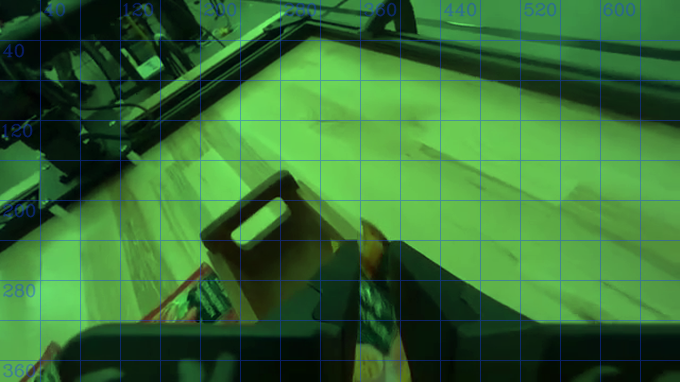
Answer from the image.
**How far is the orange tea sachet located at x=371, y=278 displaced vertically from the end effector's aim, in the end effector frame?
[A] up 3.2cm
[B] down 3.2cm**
[B]

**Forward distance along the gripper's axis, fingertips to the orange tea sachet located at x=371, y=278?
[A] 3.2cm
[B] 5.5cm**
[A]

